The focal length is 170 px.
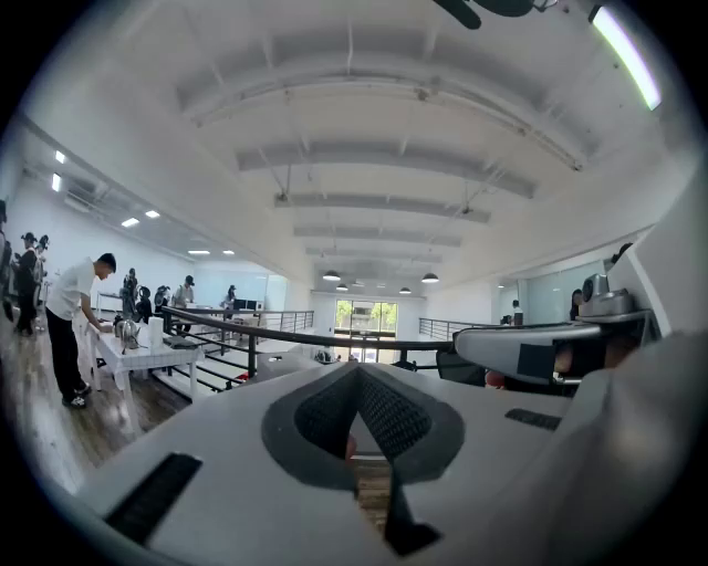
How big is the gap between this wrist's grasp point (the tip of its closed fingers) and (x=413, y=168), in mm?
2972

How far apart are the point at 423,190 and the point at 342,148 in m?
1.885

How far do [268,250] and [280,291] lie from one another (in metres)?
2.066

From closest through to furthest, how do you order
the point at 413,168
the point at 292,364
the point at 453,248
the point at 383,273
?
the point at 292,364
the point at 413,168
the point at 453,248
the point at 383,273

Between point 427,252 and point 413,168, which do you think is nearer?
point 413,168

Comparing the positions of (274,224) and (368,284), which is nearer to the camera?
(274,224)

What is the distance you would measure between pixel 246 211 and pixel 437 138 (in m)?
3.652

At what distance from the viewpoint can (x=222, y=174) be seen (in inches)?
80.82

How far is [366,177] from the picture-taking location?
298.0 cm

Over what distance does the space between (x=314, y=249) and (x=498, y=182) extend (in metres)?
5.954

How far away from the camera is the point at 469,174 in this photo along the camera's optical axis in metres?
2.238

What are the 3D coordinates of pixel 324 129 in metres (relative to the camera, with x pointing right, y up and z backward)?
(-0.460, 2.158, -1.880)

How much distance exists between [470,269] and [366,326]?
532.2 cm

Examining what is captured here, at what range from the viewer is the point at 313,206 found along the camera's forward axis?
146.66 inches

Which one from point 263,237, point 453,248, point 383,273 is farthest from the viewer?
point 383,273

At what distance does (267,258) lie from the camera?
3.928 metres

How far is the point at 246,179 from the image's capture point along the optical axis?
257.5 cm

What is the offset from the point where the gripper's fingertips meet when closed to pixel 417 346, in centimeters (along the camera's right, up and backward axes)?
(52.5, -52.7, -125.3)

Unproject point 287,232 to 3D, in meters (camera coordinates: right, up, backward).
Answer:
(-2.169, 1.496, -4.864)

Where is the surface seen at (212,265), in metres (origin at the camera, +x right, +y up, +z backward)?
(-5.910, 0.609, -5.603)

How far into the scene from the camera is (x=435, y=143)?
6.374 ft

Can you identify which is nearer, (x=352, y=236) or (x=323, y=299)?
(x=352, y=236)

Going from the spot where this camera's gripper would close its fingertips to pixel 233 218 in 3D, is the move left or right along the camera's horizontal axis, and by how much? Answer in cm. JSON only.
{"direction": "left", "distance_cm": 228.6}

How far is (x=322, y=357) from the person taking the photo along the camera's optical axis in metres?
8.198

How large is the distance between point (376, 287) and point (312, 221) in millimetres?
4590

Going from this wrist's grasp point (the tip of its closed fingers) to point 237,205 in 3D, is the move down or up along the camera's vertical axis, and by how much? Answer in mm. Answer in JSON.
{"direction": "up", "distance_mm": 1488}

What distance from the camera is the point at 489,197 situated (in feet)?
9.317
